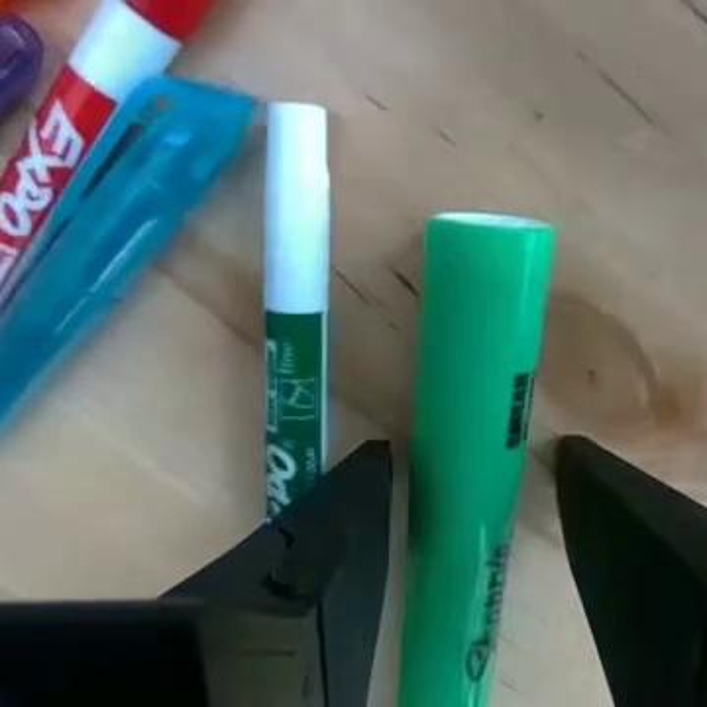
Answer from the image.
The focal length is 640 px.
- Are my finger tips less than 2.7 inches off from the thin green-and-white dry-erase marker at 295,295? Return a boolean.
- True
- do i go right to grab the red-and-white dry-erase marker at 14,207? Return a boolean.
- False
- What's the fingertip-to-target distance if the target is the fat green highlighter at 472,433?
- 20 millimetres.
